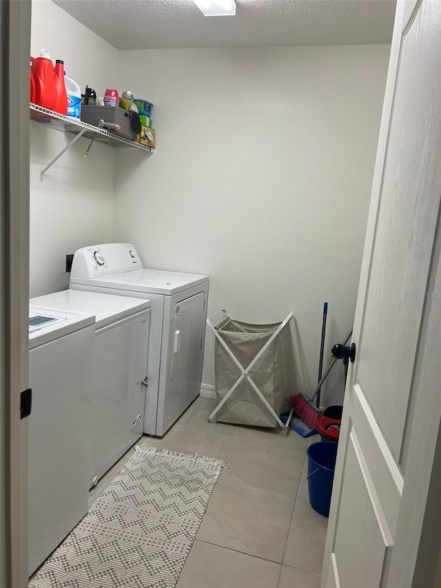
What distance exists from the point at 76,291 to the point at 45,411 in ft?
3.66

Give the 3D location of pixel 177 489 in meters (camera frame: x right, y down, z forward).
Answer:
(-0.22, 0.98, 2.15)

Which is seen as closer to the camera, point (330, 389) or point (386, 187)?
point (386, 187)

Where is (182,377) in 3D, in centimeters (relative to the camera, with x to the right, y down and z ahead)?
(-25, 55, 284)

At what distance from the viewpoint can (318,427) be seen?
2.44 m

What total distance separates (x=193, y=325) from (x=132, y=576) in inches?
60.9

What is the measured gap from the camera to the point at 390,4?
2.16 metres

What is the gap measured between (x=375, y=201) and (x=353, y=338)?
1.46 feet

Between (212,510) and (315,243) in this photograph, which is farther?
(315,243)

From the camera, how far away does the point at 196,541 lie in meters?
1.83

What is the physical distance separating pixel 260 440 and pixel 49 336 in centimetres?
163

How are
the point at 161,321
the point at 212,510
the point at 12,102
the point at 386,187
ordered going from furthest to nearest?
the point at 161,321 → the point at 212,510 → the point at 386,187 → the point at 12,102

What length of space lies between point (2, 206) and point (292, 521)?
187 centimetres

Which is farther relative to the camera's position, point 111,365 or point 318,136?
point 318,136

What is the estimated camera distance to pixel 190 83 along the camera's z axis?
116 inches

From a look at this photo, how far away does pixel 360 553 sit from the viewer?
3.45 ft

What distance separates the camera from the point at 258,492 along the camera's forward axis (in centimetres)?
218

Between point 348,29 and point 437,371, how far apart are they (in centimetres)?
248

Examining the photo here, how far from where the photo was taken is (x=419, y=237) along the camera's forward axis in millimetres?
815

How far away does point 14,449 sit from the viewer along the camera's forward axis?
86 centimetres

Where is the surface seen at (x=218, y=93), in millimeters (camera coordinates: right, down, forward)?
(-12, -1360, 2906)

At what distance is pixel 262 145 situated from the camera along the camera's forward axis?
2896mm

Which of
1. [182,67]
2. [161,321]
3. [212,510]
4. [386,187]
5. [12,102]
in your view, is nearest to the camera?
[12,102]
